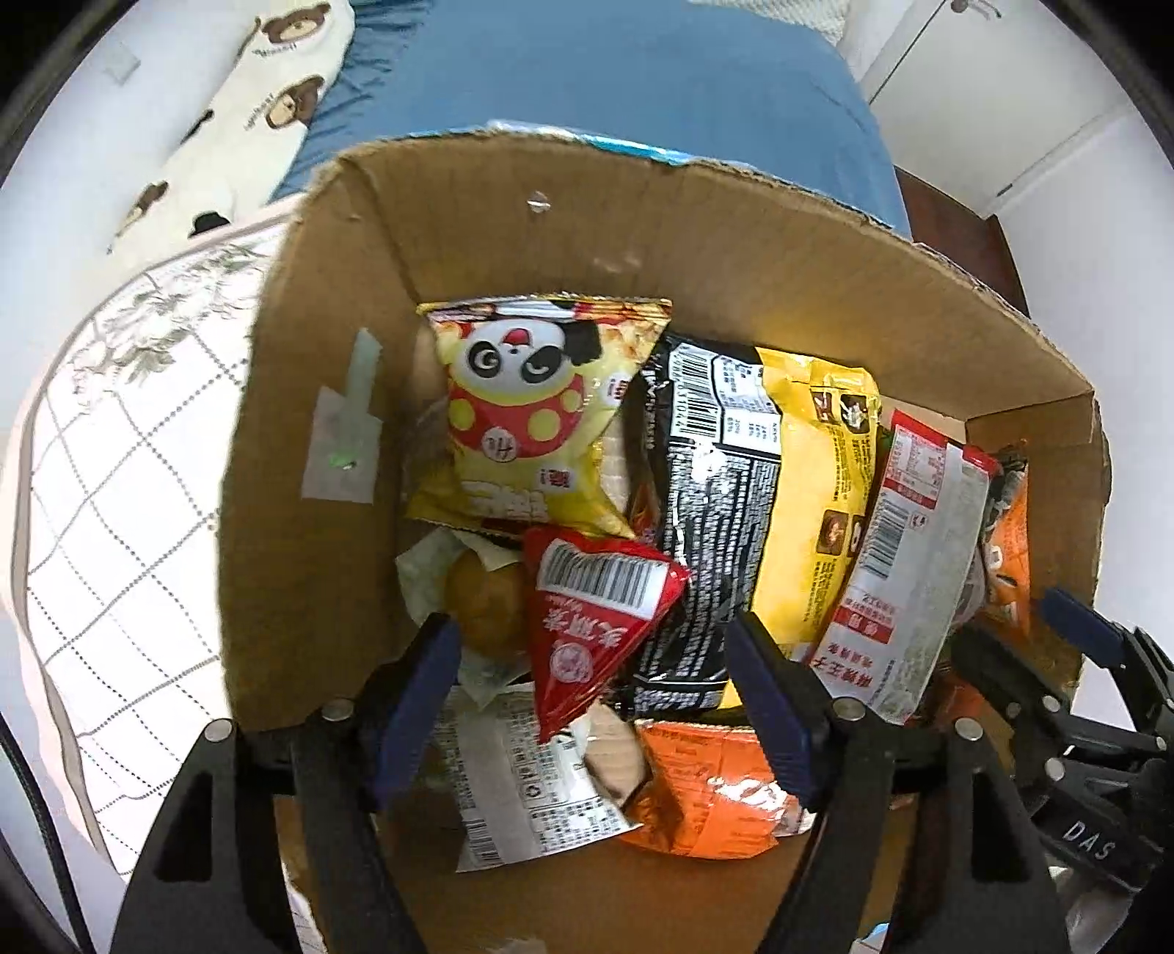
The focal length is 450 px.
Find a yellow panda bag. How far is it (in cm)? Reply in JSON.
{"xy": [540, 372], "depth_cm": 13.5}
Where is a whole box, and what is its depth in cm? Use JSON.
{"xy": [756, 260], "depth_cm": 11.4}
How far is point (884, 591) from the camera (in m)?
0.155
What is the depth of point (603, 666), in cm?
12.8
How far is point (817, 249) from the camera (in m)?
0.102
